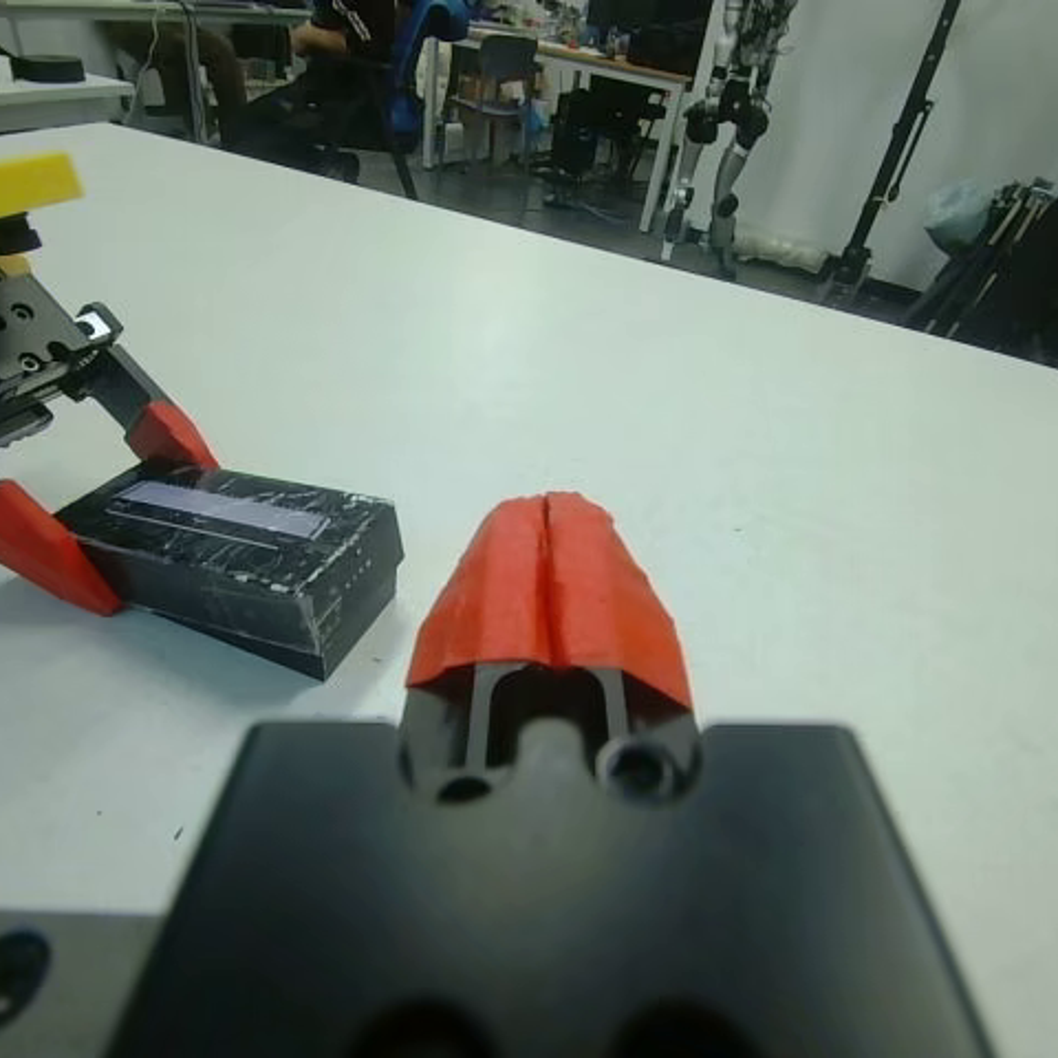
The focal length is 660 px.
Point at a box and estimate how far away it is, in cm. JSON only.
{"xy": [276, 567], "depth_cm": 20.4}
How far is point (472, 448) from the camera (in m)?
0.340
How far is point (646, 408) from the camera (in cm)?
40.2
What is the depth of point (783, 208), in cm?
301.3
